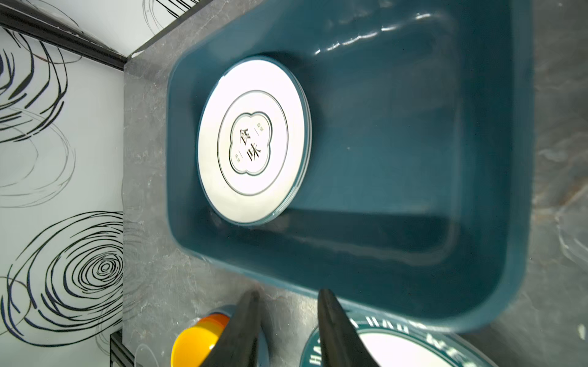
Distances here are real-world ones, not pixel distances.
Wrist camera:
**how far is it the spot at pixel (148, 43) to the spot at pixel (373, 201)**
about 64.2 cm

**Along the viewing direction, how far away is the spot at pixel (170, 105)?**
about 29.2 cm

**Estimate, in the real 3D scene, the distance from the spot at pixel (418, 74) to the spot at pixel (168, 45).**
about 48.0 cm

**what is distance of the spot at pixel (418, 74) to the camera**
about 18.7 cm

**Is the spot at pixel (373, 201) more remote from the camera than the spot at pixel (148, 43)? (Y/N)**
N

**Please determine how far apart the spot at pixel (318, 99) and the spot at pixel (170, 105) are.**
about 20.9 cm

